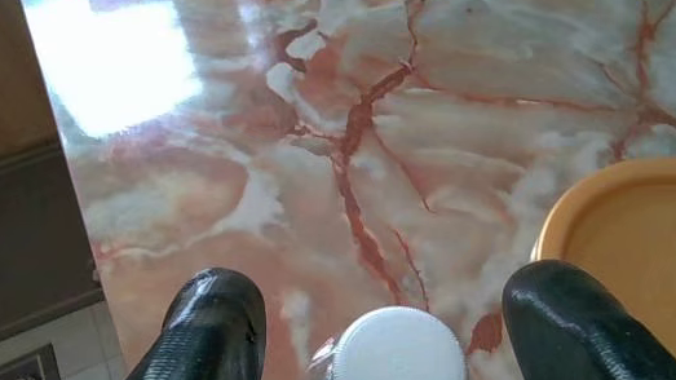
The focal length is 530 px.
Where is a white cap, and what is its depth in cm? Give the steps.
Location: (400, 370)
Endpoints: (332, 378), (465, 378)
Size in the image = 465 − 332 = 133 px
Real size ≈ 2.7 cm
Depth = focal length × real size ÷ size in the image = 530 × 2.7 ÷ 133 = 10.8 cm
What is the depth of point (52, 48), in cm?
38.3
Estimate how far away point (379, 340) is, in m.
0.114
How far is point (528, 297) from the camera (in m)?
0.098
